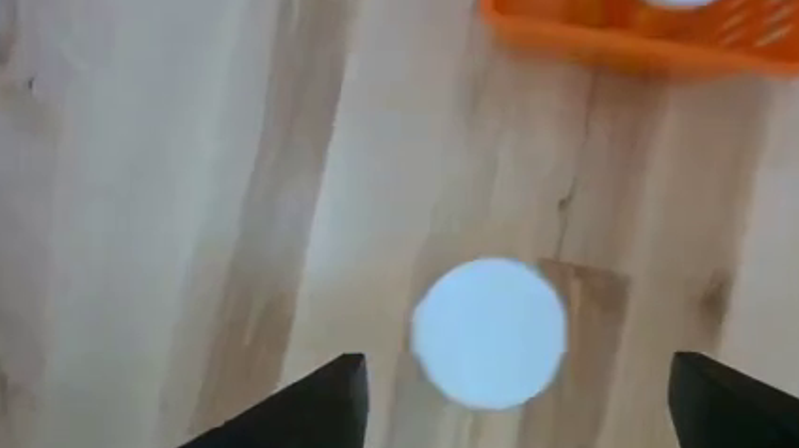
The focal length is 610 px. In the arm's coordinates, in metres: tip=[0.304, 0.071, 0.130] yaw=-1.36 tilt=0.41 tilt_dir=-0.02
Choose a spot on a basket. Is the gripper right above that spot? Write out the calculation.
Basket: at (564, 8)
Spot straight below the gripper: (481, 351)
Offset right in the picture ≈ 0.040 m
Offset up in the picture ≈ 0.131 m
Picture right, in the arm's axes = (cos(yaw), sin(yaw)) = (cos(-1.36), sin(-1.36)) = (0.209, -0.978)
Picture up, in the arm's axes = (-sin(yaw), cos(yaw)) = (0.978, 0.209)
Move = offset right * picture right + offset up * picture up = 0.040 * (0.209, -0.978) + 0.131 * (0.978, 0.209) = (0.136, -0.012) m
New position = tip + move = (0.304, 0.071) + (0.136, -0.012) = (0.440, 0.059) m
Length of the move = sqrt(0.136^2 + (-0.012)^2) = 0.137 m
Lined up (within 0.02 m)? 0.137 >= 0.02, so no
